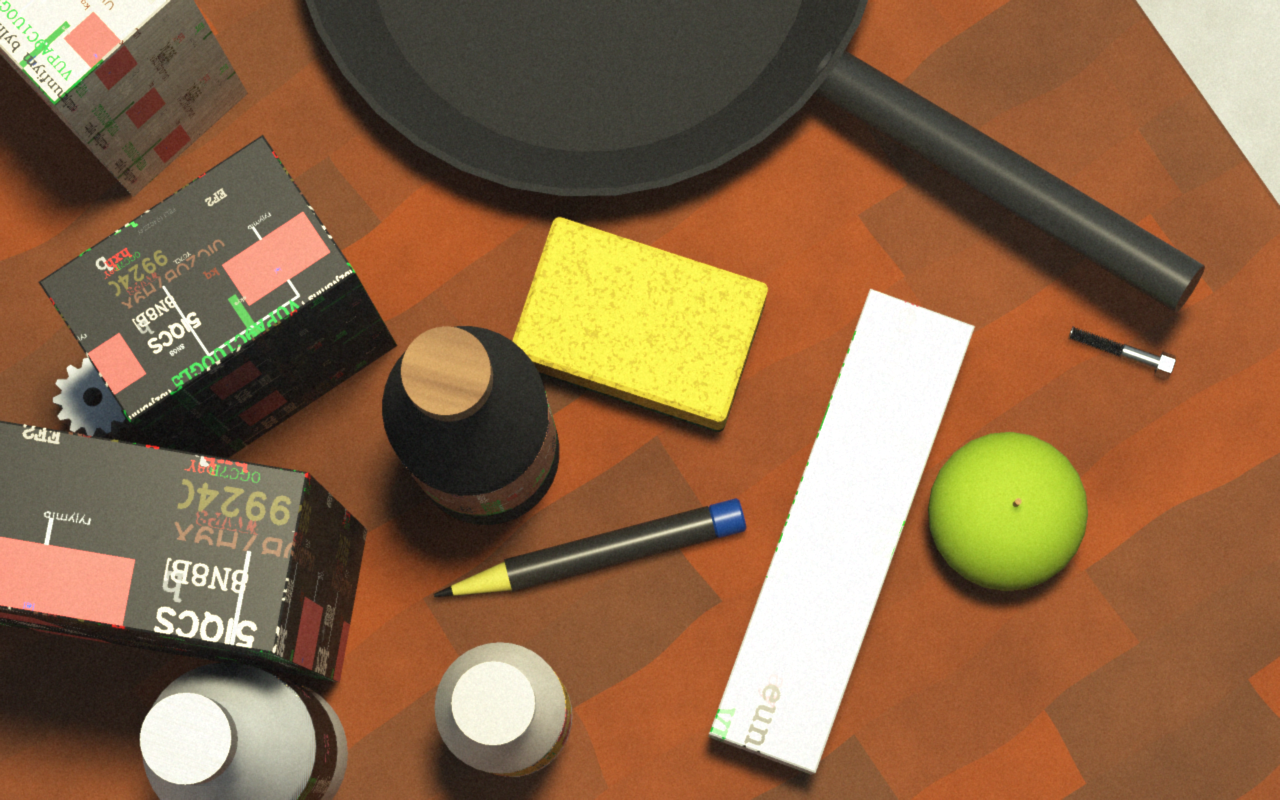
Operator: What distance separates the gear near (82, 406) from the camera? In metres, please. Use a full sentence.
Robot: Along the camera's viewing axis, the gear near (82, 406) is 1.27 m out.
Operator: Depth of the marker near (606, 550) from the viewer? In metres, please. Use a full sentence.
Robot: In this image, the depth of the marker near (606, 550) is roughly 1.27 m.
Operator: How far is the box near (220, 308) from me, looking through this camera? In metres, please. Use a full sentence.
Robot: The scene depth at the box near (220, 308) is 1.12 m.
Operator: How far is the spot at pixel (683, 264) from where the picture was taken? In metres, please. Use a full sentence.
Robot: Looking through the camera, the spot at pixel (683, 264) is about 1.26 m away.
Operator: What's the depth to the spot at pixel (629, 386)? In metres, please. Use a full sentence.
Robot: The camera is separated from the spot at pixel (629, 386) by 1.25 m.
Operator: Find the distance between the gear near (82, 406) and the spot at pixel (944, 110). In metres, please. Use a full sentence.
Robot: The straight-line distance between the gear near (82, 406) and the spot at pixel (944, 110) is 0.36 m.
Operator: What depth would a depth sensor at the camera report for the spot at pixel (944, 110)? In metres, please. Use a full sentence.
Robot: Measured from the camera, the spot at pixel (944, 110) is 1.26 m away.
